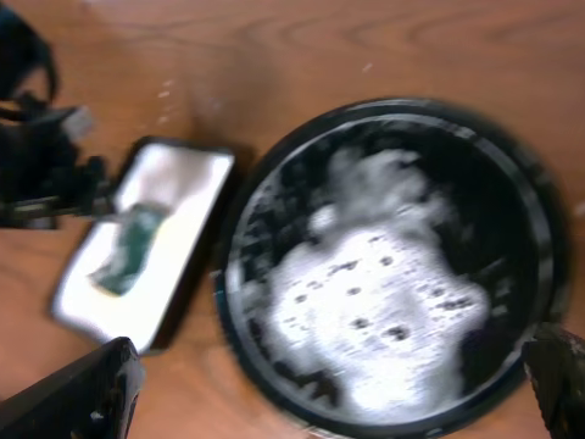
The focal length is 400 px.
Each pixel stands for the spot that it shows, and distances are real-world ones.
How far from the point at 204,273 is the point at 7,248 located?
395mm

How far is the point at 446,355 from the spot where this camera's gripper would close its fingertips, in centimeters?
29.6

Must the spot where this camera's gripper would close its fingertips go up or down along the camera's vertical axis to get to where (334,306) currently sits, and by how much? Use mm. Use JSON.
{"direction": "down", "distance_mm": 55}

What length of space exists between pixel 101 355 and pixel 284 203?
0.398 metres

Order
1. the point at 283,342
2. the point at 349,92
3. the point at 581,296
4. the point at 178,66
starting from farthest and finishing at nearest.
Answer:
the point at 178,66
the point at 349,92
the point at 283,342
the point at 581,296

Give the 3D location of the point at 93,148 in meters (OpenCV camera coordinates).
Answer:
(-0.332, -0.119, 0.685)

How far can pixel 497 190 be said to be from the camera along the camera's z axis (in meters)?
0.380

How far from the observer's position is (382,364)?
36.4cm

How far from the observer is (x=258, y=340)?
1.384ft

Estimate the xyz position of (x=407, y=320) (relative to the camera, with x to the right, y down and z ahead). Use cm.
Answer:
(11.1, 9.6, 37.1)

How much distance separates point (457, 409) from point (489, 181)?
0.715ft

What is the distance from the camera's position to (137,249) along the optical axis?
1.675 ft

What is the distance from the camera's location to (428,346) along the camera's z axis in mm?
354

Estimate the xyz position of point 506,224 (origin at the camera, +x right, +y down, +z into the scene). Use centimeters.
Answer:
(20.6, 0.5, 36.5)

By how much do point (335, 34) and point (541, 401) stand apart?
56.9 centimetres

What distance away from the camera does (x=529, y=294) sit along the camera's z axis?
33.5cm

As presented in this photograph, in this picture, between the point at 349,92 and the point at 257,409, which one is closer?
the point at 257,409

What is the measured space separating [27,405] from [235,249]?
0.412 metres

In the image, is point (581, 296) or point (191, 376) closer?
point (581, 296)

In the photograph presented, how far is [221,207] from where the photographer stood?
49.7cm

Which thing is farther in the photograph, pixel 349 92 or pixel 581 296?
pixel 349 92

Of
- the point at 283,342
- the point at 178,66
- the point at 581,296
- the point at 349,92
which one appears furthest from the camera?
the point at 178,66

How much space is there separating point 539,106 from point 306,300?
0.325 m

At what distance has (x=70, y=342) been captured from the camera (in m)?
0.536

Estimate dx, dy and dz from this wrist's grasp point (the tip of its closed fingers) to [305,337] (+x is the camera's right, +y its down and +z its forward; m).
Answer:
(0.007, 0.085, 0.308)

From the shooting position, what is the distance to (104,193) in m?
0.404

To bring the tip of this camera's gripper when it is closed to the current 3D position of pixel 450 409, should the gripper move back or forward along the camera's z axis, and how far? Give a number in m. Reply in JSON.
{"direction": "forward", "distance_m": 0.232}
